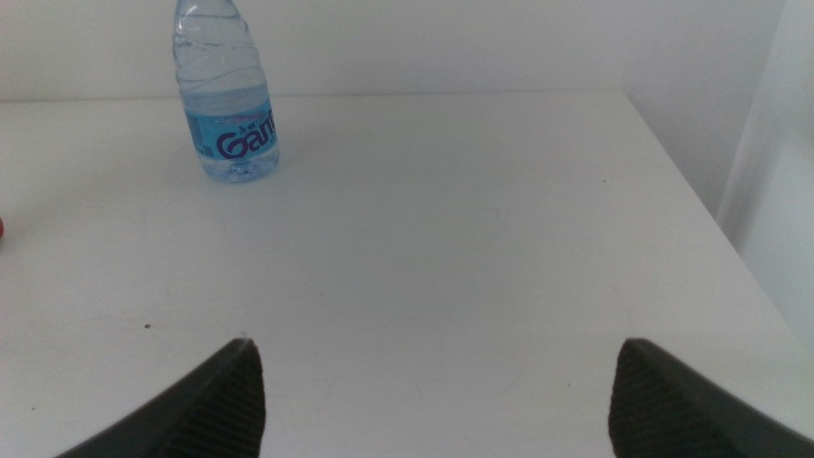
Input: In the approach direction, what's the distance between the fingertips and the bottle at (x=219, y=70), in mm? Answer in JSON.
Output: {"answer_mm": 339}
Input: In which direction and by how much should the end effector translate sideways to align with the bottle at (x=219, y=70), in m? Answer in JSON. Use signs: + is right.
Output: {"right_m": -0.146}
